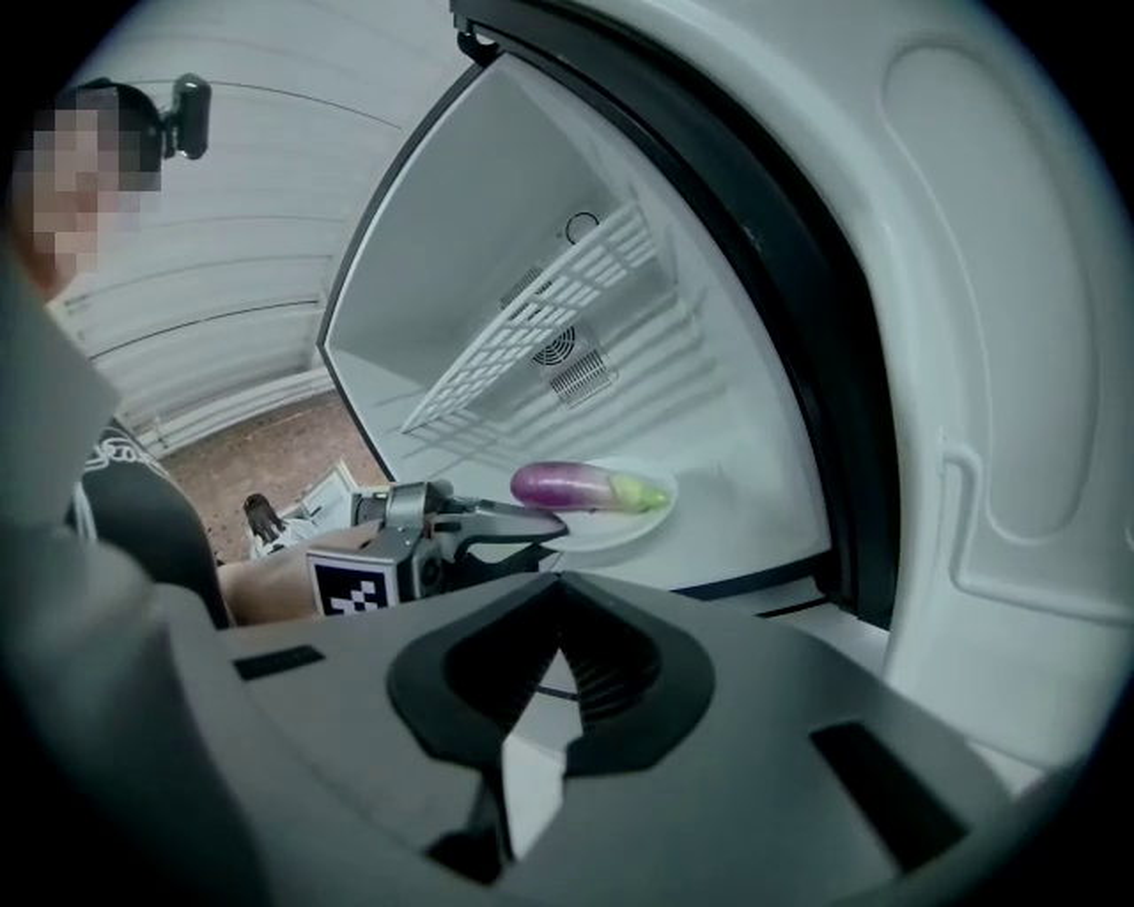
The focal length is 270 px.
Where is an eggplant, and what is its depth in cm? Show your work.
Position in the image: (550, 486)
Edges: (588, 508), (589, 464)
Apparent size = √((589 - 588)² + (508 - 464)²) = 44 px
True size ≈ 4.0 cm
Distance = focal length · true size / apparent size = 270 · 4.0 / 44 = 24.5 cm
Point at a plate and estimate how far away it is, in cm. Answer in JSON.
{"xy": [596, 530], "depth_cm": 23.1}
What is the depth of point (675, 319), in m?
0.300
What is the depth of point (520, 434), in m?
0.463
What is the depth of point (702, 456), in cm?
33.2
